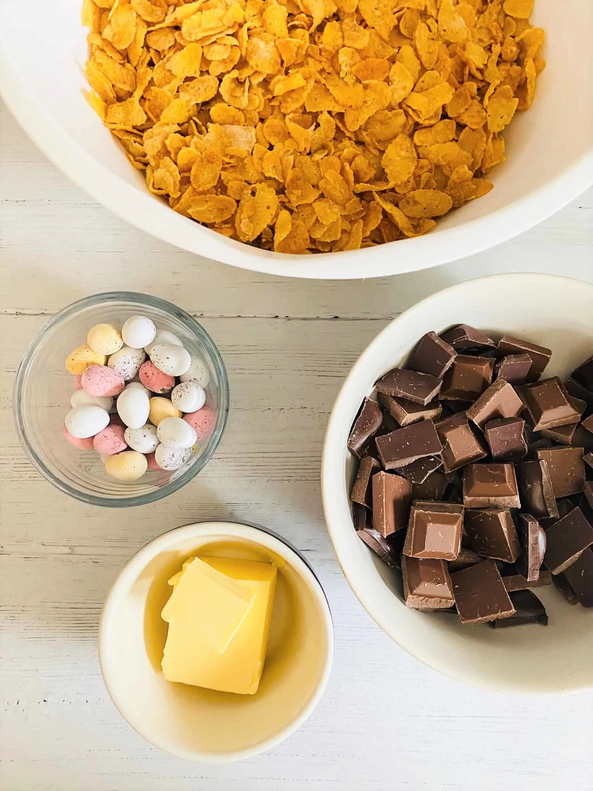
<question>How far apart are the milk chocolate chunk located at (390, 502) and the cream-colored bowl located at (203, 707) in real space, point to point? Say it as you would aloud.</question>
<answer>Six inches</answer>
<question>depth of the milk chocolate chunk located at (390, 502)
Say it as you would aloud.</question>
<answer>Seventeen inches</answer>
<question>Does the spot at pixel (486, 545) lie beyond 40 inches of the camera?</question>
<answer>No</answer>
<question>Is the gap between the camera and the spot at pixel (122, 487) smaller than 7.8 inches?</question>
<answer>No</answer>
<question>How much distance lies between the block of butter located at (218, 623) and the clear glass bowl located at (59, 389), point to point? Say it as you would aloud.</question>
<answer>Six inches</answer>
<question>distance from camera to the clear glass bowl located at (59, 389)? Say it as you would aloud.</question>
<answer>Nineteen inches</answer>
